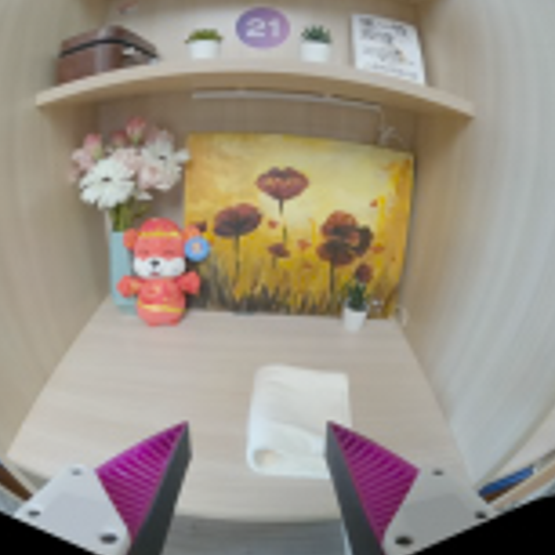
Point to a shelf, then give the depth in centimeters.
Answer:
(248, 81), 47.1 centimeters

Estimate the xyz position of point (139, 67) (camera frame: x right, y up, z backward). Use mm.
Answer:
(-197, 323, -363)

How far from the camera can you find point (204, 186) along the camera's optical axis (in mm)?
642

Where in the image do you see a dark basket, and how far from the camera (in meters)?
(103,56), 0.352 meters

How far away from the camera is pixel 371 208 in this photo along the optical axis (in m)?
0.662

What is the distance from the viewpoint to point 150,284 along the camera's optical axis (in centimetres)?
62.2

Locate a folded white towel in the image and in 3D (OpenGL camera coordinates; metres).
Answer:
[302, 411], at (0.039, -0.194, -0.432)

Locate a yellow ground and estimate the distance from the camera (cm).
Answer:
(299,219), 66.6 cm

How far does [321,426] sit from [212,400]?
0.611ft

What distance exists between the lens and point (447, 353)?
503 millimetres

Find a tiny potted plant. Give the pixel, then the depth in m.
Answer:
(357,295), 0.682 m

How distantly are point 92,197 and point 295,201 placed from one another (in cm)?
40.6

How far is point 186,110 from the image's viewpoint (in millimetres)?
613

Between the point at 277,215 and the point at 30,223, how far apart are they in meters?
0.488

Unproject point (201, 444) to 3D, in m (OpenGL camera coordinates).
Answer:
(-0.109, -0.242, -0.408)

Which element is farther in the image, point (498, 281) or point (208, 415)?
point (208, 415)

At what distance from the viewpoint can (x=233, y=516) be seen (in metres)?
0.315

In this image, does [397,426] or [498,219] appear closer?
[498,219]

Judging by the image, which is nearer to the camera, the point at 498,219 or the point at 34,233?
the point at 498,219

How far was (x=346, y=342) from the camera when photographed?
657 millimetres

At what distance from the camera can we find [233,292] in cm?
70.6

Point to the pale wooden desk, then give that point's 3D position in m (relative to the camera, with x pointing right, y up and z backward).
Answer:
(175, 389), at (-0.172, -0.191, -0.499)

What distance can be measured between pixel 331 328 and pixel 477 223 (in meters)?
0.392
